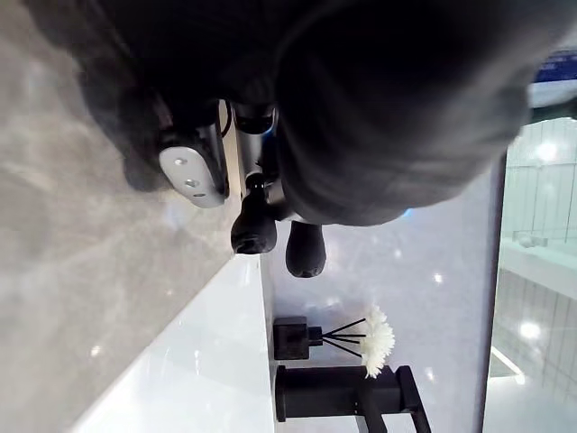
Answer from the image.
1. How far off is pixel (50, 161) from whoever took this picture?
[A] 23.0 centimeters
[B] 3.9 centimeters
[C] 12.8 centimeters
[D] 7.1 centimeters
[D] 7.1 centimeters
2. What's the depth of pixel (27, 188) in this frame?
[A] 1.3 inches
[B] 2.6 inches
[B] 2.6 inches
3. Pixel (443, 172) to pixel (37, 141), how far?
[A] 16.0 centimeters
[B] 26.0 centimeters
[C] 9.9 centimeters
[C] 9.9 centimeters
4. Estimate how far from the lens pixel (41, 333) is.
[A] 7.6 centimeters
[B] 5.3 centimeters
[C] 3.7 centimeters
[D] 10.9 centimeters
[A] 7.6 centimeters
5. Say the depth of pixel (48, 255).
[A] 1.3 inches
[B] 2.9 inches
[B] 2.9 inches
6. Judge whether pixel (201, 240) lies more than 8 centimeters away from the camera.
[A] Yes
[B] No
[A] Yes
